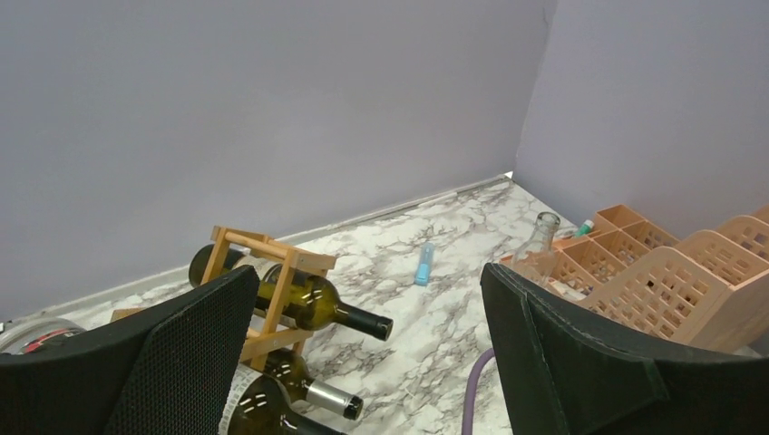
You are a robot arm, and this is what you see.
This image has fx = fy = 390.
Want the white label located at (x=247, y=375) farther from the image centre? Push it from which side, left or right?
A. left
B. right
B
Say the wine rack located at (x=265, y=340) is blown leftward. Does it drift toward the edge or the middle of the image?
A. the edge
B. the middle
A
